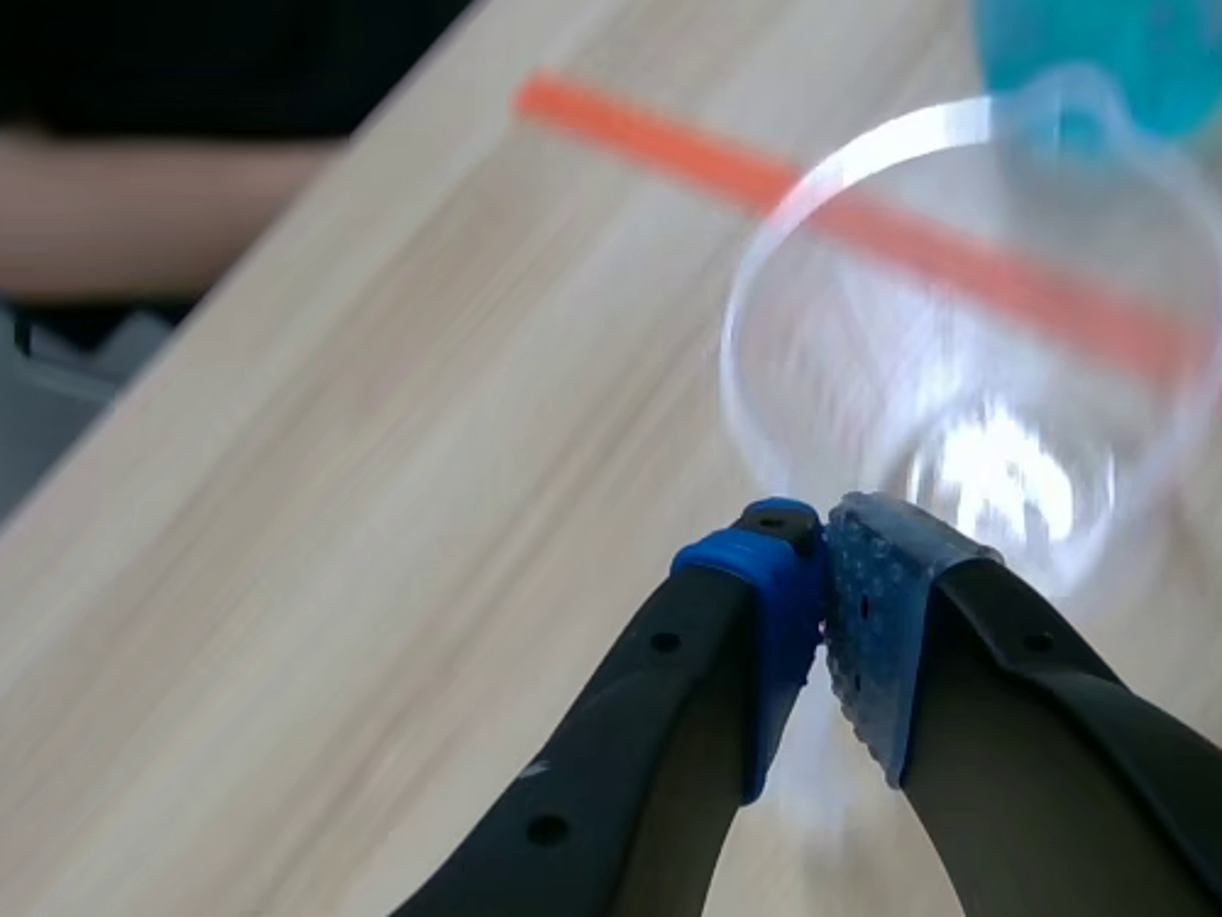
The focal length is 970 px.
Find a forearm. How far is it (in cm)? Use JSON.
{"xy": [64, 221], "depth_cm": 49.8}
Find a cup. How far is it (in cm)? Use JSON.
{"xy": [981, 321], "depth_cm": 27.4}
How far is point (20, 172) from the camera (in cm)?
48.7
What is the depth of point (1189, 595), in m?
0.225
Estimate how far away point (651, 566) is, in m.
0.275
